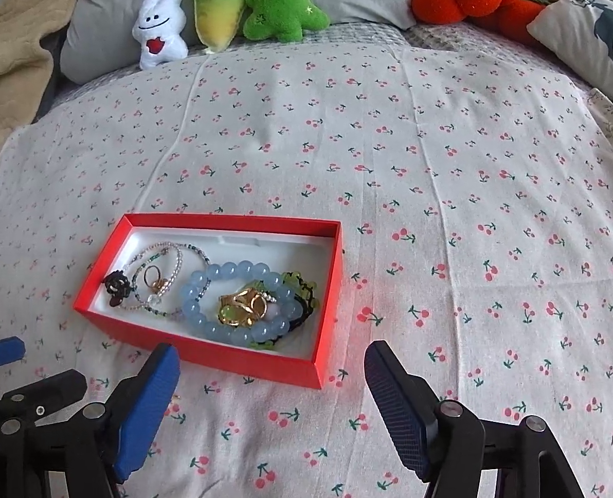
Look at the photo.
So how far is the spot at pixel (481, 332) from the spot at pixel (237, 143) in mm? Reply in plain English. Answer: Approximately 304 mm.
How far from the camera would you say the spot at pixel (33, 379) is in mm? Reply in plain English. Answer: About 194 mm from the camera.
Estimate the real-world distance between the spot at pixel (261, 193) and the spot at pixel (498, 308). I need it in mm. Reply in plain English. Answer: I get 224 mm.
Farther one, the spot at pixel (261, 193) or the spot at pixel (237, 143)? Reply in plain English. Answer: The spot at pixel (237, 143) is the more distant one.
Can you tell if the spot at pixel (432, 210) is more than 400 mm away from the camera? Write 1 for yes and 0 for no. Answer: 0
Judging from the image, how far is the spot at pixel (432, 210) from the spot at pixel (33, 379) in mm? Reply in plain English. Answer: I get 398 mm.
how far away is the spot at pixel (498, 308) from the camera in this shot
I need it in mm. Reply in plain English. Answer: That's 204 mm.
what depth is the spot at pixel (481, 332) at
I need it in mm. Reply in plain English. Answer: 195 mm from the camera.
